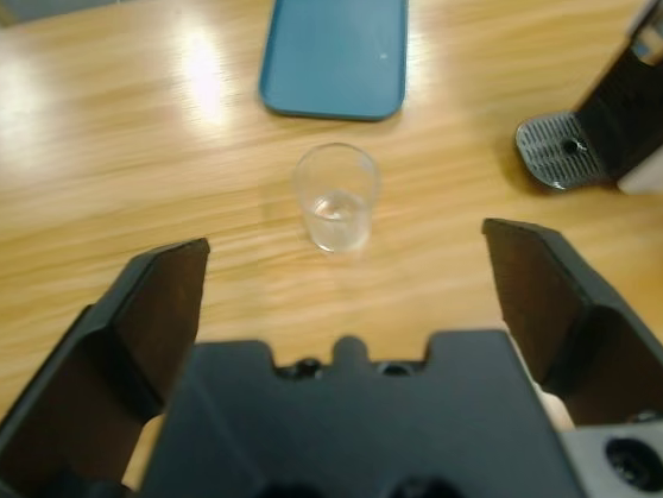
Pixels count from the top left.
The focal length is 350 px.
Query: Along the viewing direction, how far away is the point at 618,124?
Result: Somewhere near 32 cm.
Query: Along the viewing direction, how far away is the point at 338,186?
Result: Somewhere near 38 cm.
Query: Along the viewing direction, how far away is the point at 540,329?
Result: Somewhere near 8 cm.
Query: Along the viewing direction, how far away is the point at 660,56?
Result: Somewhere near 26 cm.
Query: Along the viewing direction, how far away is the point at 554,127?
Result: Somewhere near 37 cm.
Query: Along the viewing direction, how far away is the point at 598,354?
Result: Somewhere near 7 cm.
